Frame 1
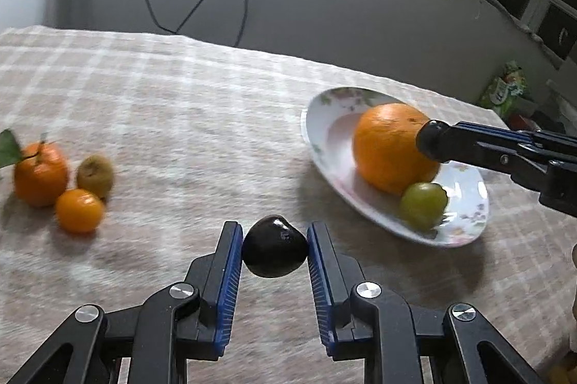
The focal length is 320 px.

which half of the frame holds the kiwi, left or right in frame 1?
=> Left.
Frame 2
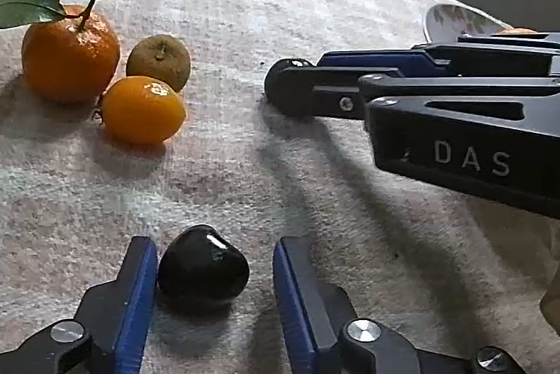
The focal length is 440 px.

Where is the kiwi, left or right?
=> Left.
